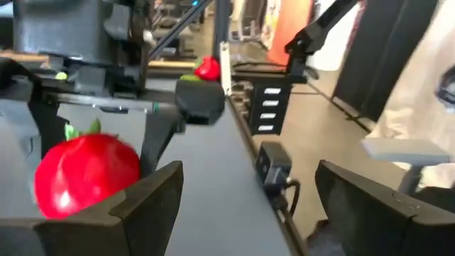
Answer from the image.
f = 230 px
Left or right: where is the red fruit at pixel <87, 169> relative to the jaws?
(a) right
(b) left
b

would 1.5 centimetres of forward travel leave the gripper short of the red fruit at pixel <87, 169>
(a) No
(b) Yes
b

